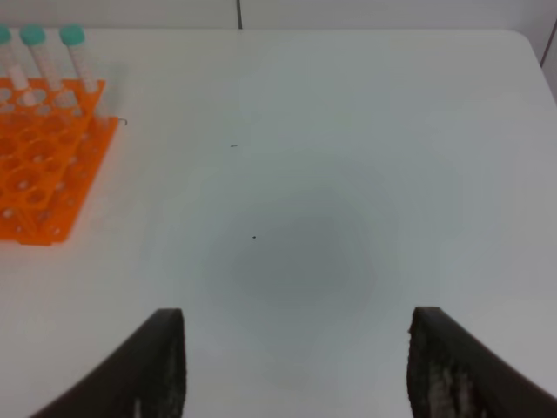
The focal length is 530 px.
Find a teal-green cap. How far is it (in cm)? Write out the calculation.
Position in the image: (72, 35)
Edges: (61, 38), (83, 31)
Apparent size = √((83 − 61)² + (38 − 31)²) = 23 px
True size ≈ 2.0 cm
Distance from the camera = focal length × true size / apparent size = 530 × 2.0 / 23 = 46.1 cm
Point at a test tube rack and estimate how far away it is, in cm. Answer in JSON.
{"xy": [53, 145], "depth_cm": 46.0}
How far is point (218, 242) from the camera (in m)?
0.458
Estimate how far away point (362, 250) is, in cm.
45.1
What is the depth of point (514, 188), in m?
0.496
